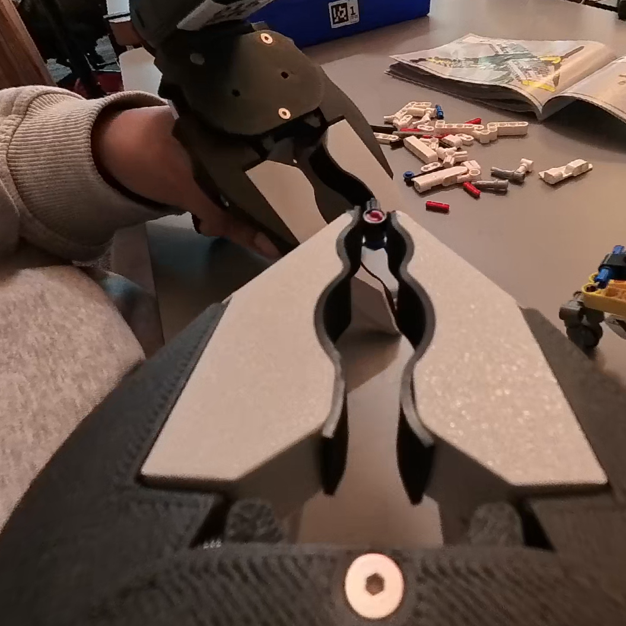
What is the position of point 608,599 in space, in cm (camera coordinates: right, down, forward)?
(3.1, 2.9, 4.9)

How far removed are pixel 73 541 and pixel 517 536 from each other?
0.053m

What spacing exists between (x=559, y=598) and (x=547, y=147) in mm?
350

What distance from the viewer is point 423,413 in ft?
0.242

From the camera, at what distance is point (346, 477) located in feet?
0.632

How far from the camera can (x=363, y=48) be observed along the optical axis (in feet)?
1.768

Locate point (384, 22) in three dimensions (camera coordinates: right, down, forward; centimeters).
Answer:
(10.0, -39.1, 58.5)

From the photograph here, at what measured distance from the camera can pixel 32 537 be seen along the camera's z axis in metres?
0.067

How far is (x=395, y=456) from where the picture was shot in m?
0.194

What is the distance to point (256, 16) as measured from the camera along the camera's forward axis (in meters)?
0.523

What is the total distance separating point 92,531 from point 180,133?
17.1 cm

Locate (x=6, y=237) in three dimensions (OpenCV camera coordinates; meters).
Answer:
(-0.156, -0.043, 0.272)

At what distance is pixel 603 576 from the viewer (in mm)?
54

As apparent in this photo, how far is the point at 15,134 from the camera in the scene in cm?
27.4

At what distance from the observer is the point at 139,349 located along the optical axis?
0.853 ft
